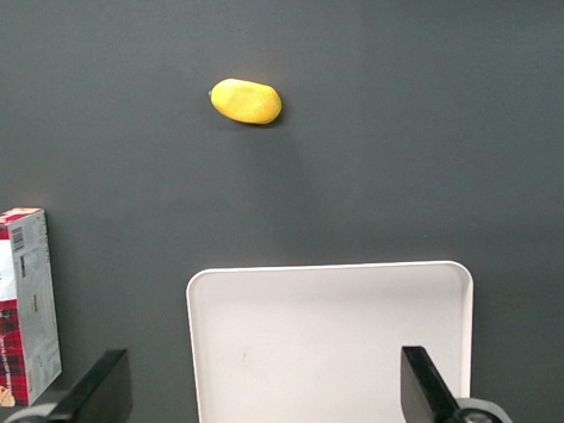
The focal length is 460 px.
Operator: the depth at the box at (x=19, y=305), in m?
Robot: 0.561
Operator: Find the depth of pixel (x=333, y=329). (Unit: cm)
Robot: 63.2
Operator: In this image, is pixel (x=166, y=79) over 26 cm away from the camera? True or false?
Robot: True
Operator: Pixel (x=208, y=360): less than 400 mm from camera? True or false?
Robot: False
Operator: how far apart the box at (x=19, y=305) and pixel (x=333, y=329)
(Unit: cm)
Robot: 39.2
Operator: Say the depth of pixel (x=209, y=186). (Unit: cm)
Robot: 60.1
